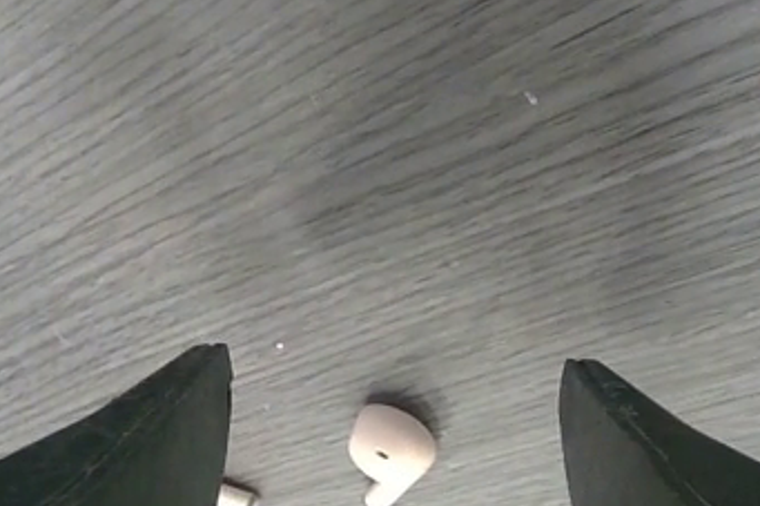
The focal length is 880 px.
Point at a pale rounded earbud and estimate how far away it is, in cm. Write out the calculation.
Pixel: (393, 449)
Endpoints: (355, 427), (410, 482)
Size in the image = sqrt((410 - 355)**2 + (482 - 427)**2) = 78 px
Physical size ~ 1.7 cm
Distance = focal length * physical size / size in the image = 880 * 1.7 / 78 = 19.2 cm
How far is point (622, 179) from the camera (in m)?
0.14
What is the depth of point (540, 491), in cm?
18.7
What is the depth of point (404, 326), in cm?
17.1
